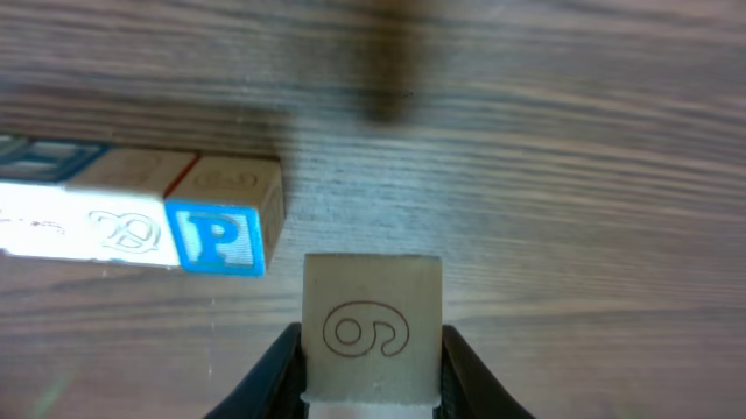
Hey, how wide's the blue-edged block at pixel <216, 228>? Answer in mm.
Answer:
28 millimeters.
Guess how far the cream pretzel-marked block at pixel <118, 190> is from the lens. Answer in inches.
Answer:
4.5 inches.
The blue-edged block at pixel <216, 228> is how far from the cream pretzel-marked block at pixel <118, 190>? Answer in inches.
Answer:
1.2 inches.
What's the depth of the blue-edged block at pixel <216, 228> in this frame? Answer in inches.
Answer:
4.7 inches.
